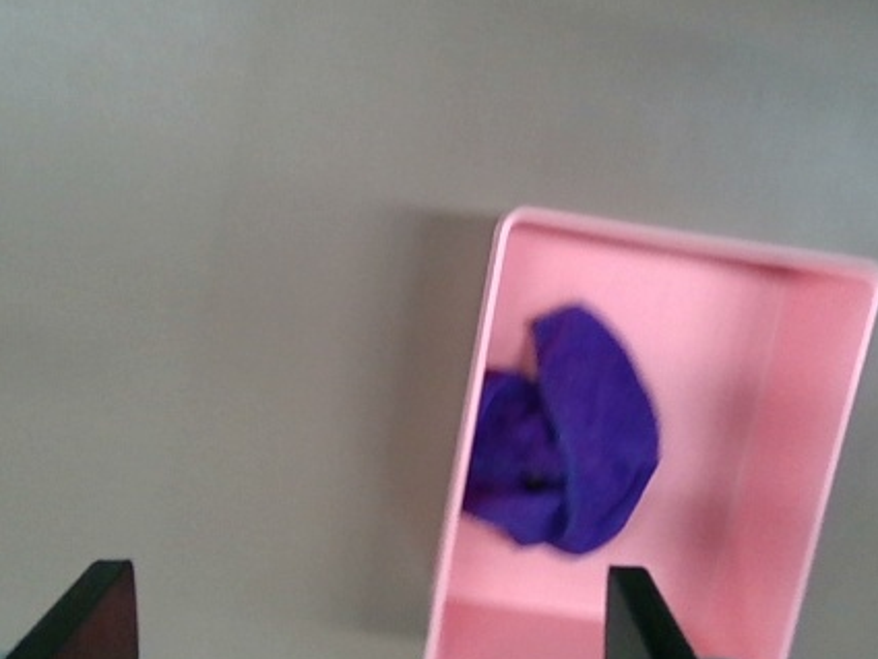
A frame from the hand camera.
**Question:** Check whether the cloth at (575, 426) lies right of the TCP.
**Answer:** Yep.

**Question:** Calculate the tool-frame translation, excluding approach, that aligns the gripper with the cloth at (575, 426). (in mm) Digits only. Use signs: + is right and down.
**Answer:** (113, 78)

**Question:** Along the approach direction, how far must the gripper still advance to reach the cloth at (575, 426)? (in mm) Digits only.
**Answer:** 381

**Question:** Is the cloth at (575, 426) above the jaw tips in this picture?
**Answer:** Yep.

